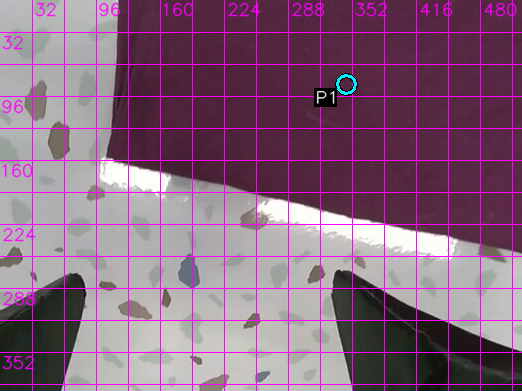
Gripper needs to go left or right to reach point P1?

right

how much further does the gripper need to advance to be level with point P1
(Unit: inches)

about 4.2 inches

